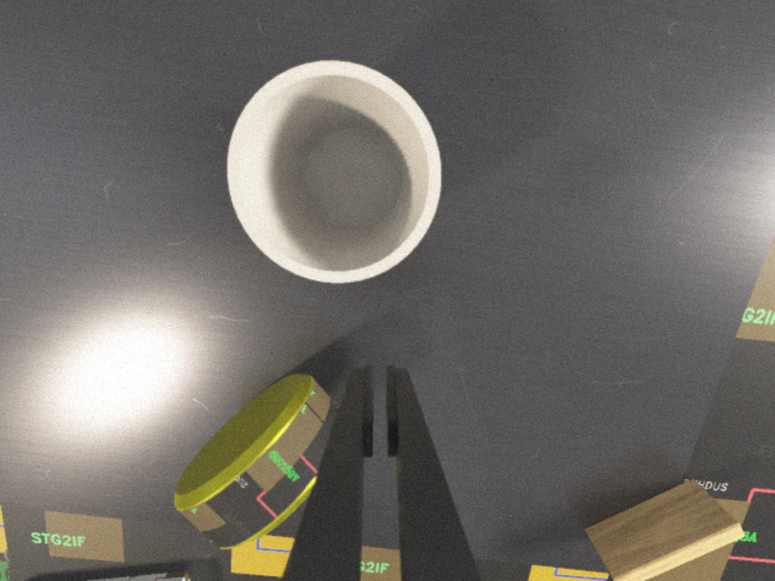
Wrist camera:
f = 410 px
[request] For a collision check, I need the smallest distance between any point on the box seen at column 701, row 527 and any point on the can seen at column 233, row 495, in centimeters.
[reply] 18.5
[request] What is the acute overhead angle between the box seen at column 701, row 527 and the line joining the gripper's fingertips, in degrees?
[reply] 31
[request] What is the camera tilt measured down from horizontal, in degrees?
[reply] 75
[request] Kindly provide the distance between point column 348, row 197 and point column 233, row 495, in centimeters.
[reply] 15.0
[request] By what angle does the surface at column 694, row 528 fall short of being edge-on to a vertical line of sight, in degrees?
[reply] 0
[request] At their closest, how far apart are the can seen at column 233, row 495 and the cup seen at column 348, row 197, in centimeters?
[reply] 6.7
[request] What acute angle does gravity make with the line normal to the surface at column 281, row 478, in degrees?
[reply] 31
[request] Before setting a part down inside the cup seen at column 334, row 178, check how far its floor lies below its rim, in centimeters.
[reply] 7.8
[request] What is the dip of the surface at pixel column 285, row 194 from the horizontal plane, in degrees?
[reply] 84
